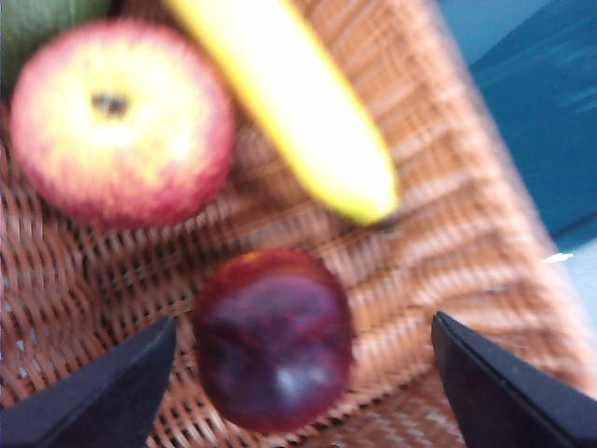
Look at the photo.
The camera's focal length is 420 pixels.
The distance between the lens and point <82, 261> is eighteen centimetres.
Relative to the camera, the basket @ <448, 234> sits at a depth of seventeen centimetres.
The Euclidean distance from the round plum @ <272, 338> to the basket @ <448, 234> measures nine centimetres.
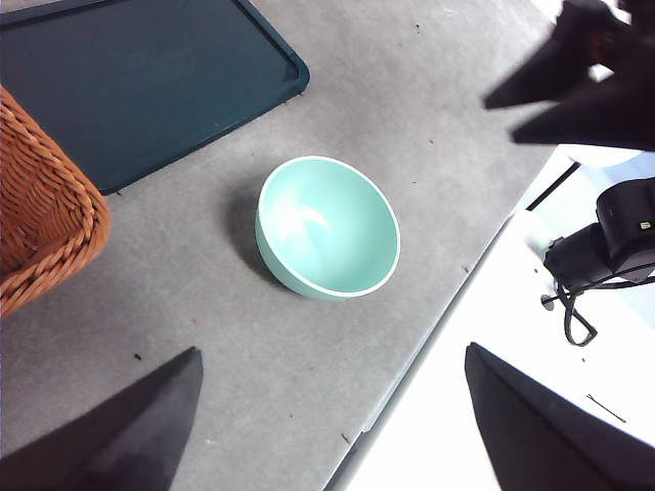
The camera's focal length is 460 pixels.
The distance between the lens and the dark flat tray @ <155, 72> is forty centimetres.
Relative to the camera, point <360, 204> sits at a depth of forty centimetres.
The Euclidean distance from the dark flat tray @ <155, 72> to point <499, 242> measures thirty-nine centimetres.
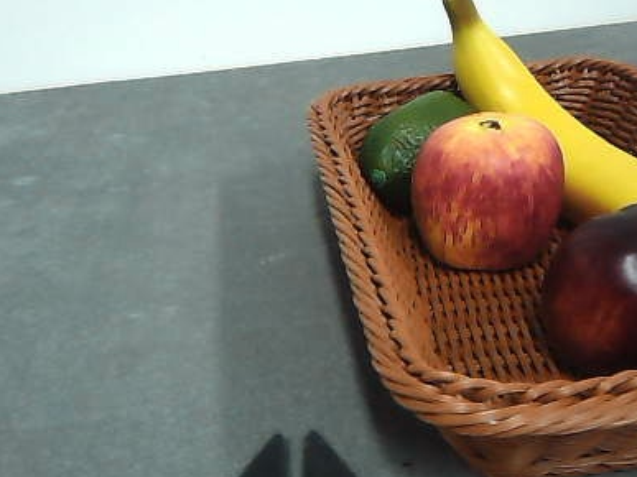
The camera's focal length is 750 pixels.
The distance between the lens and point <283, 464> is eleven centimetres.
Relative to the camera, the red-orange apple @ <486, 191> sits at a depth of thirty-three centimetres.
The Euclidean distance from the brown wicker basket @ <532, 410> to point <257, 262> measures twenty-two centimetres.
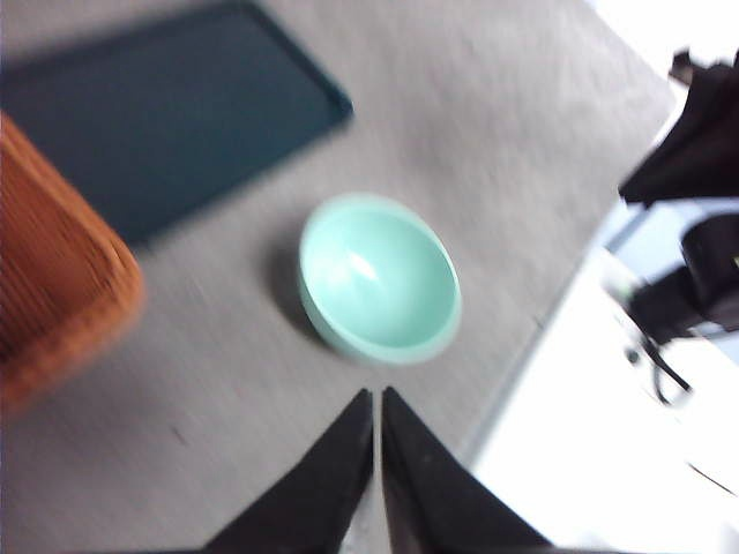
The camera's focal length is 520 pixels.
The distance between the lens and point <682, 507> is forty-five centimetres.
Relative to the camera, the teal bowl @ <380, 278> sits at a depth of forty-two centimetres.
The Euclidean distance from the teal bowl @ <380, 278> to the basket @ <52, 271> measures twenty-two centimetres.
